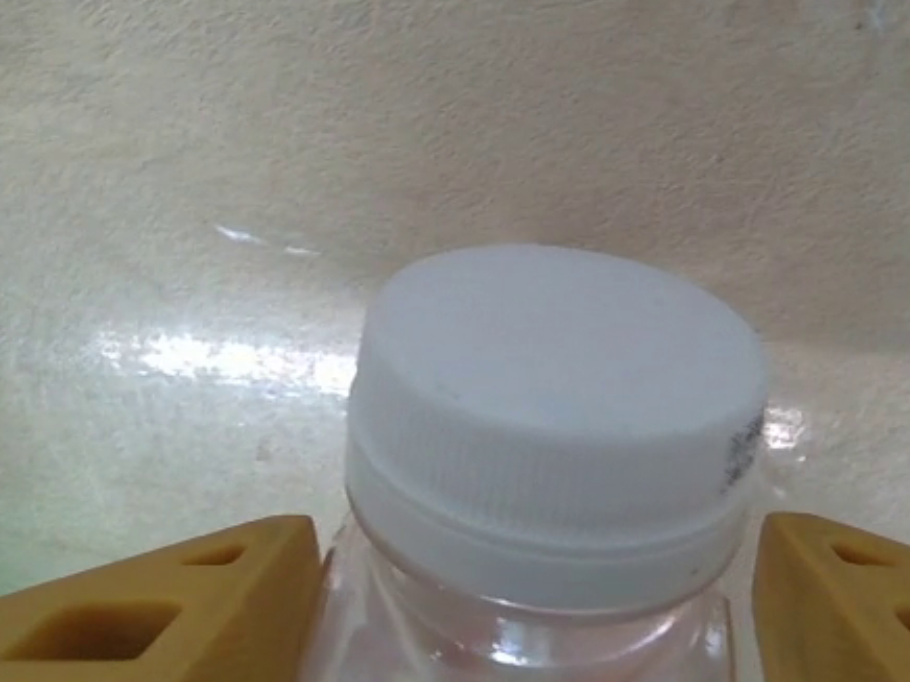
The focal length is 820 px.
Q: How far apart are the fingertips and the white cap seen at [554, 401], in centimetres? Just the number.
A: 2.7
